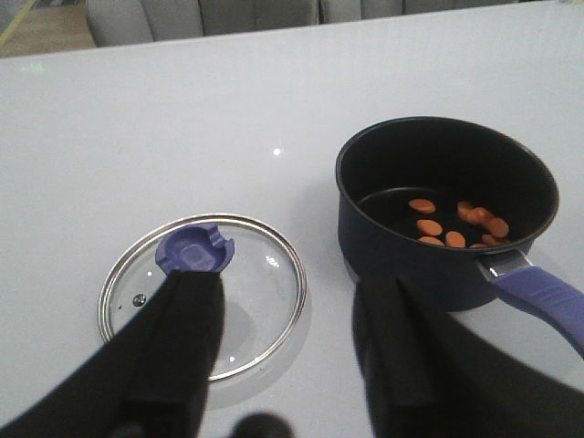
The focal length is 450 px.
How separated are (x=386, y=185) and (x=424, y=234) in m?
0.069

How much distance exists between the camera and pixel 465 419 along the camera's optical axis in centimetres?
7.2

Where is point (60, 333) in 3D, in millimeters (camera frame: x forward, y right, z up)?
(365, -188, -109)

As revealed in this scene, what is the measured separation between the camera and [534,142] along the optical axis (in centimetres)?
54.0

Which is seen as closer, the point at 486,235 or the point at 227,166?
the point at 486,235

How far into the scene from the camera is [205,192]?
1.602 feet

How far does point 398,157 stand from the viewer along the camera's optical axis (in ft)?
1.465

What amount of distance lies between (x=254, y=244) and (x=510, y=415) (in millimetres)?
372

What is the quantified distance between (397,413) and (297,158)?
45.8 cm

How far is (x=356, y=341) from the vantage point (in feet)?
0.344

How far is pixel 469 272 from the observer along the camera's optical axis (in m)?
0.314

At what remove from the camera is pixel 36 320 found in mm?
374

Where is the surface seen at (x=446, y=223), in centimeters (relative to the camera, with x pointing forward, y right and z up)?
(43.4, 14.9, -2.4)

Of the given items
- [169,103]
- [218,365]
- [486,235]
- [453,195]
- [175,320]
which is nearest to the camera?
[175,320]

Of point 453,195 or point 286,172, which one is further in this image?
point 286,172

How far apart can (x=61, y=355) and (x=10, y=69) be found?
1.873 ft

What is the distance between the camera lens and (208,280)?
10.7 centimetres

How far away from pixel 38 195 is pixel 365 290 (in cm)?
49.0

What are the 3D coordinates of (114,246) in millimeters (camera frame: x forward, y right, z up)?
(434, -172, -46)

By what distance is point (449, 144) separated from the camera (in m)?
0.427

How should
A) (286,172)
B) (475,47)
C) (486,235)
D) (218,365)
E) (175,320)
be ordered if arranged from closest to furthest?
(175,320), (218,365), (486,235), (286,172), (475,47)

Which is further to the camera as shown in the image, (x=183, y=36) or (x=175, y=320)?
(x=183, y=36)

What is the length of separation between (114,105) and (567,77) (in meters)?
0.655
